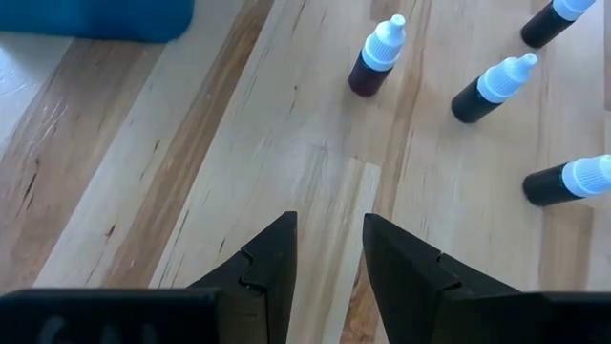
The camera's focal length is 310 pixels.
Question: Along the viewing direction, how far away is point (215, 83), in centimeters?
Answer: 17.1 centimeters

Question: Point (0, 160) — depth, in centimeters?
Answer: 14.4 centimeters

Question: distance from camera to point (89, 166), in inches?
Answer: 5.9 inches

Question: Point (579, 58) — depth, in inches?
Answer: 8.5 inches

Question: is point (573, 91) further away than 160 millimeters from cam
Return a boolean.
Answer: True

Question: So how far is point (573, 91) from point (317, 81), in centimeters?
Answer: 17.6 centimeters

